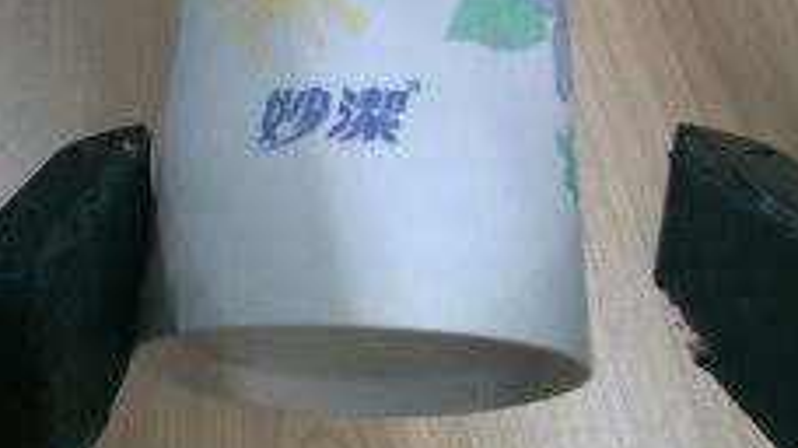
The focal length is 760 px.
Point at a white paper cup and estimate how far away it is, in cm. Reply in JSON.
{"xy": [365, 278], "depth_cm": 6.7}
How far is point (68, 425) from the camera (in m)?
0.067
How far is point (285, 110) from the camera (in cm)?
7.3
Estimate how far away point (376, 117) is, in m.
0.071
